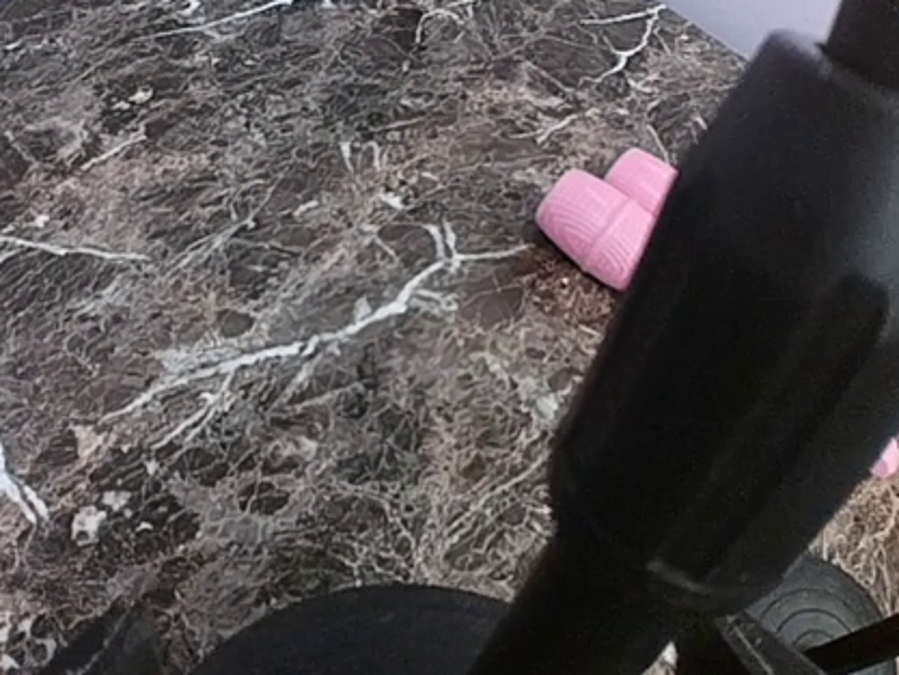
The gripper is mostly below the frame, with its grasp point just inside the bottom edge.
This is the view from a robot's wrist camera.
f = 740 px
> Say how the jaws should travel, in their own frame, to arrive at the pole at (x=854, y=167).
Right 28 mm, up 75 mm and back 21 mm
